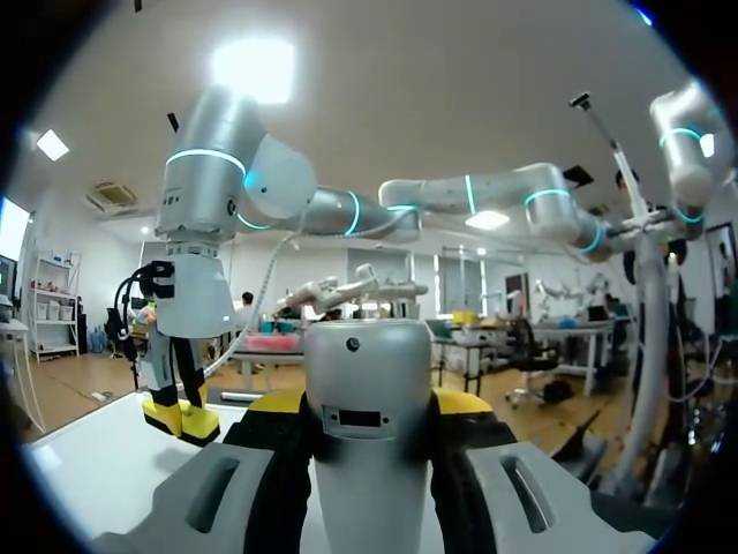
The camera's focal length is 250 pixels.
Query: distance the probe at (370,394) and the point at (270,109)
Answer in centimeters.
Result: 238.8 cm.
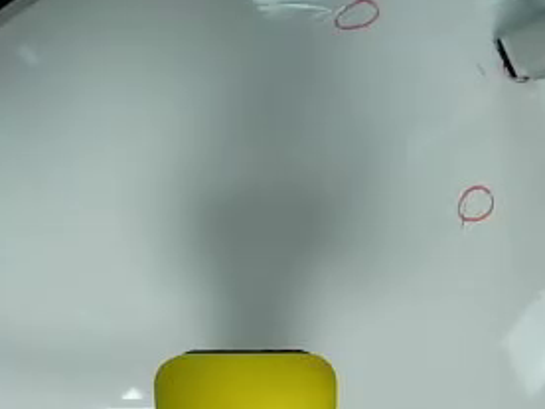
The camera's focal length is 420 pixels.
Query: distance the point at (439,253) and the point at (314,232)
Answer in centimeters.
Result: 8.7 cm.
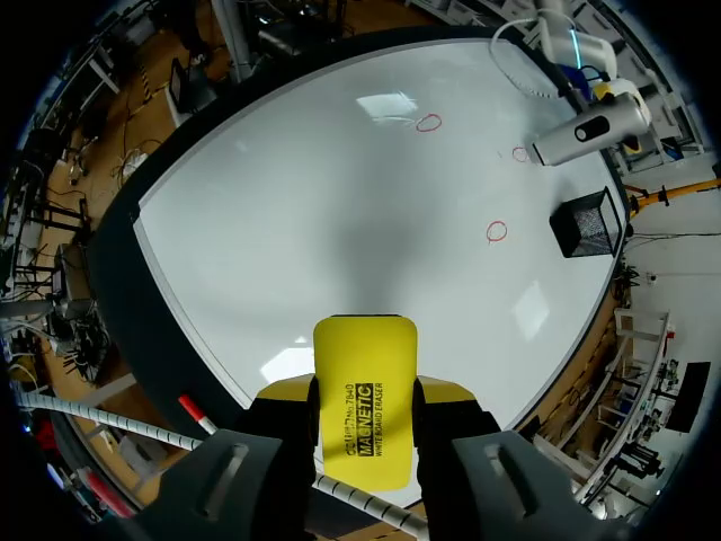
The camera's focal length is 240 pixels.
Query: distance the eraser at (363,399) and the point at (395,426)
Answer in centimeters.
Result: 2.0 cm.
